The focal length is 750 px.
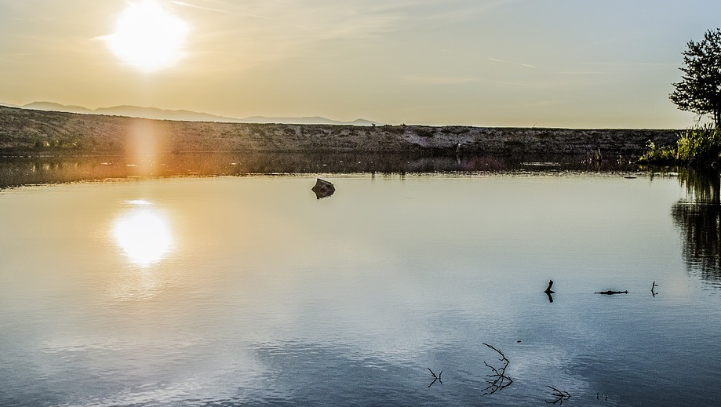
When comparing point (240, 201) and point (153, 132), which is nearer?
point (240, 201)

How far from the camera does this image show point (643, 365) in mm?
6219

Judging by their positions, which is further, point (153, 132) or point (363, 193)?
point (153, 132)

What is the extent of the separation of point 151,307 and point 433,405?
387 cm

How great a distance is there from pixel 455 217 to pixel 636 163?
3314 cm

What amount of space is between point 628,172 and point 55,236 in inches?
1114

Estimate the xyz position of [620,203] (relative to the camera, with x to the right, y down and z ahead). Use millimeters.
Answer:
(6799, -2, 19697)

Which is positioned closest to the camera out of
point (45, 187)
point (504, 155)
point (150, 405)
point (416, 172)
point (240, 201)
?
point (150, 405)

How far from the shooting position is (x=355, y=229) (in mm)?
14344

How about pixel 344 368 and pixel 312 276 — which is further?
pixel 312 276

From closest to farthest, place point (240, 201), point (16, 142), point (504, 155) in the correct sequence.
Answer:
1. point (240, 201)
2. point (16, 142)
3. point (504, 155)

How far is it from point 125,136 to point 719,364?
56.8 m

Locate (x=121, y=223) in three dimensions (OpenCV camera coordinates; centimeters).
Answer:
(-471, 40, 1491)

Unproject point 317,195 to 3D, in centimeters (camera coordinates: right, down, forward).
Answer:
(-124, -23, 2162)

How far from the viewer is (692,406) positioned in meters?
5.40

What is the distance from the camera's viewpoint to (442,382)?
5.88m

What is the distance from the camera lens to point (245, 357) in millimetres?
6413

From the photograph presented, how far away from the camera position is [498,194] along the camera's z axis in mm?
22219

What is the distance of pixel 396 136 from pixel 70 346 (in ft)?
197

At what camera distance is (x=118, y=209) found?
684 inches

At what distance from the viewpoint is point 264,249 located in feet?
39.0

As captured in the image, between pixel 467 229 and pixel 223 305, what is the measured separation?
723 cm

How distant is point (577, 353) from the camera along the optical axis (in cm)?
658
